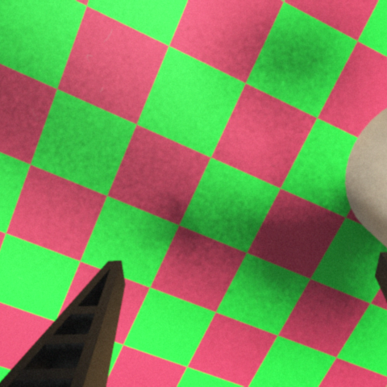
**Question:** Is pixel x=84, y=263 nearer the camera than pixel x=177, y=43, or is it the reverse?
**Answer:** pixel x=177, y=43

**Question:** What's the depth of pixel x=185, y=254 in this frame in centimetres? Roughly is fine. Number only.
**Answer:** 25

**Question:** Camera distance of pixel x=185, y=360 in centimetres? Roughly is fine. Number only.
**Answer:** 27

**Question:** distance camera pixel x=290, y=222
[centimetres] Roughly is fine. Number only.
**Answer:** 24

